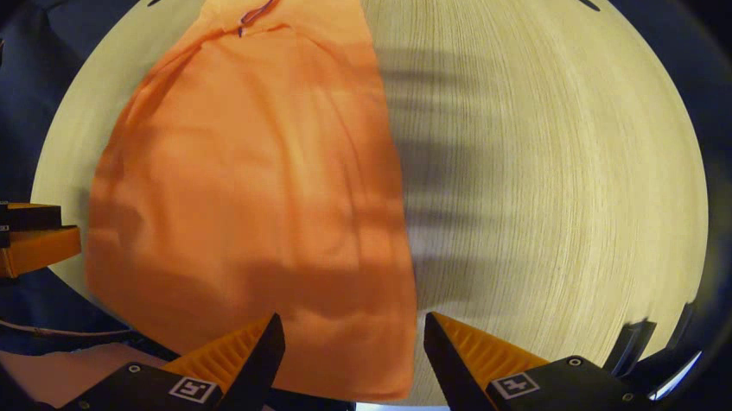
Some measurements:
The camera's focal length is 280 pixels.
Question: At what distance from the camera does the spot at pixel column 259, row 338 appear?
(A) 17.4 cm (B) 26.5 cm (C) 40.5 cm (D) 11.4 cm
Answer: D

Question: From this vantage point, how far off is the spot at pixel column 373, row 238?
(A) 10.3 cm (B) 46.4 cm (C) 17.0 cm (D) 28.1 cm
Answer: C

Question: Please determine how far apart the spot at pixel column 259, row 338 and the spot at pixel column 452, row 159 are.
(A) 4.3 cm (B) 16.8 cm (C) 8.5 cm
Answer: B

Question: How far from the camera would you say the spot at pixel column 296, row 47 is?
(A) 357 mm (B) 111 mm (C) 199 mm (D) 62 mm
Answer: C

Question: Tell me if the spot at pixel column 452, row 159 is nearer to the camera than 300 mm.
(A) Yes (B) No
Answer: A

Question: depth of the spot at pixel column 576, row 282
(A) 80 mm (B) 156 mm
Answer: B

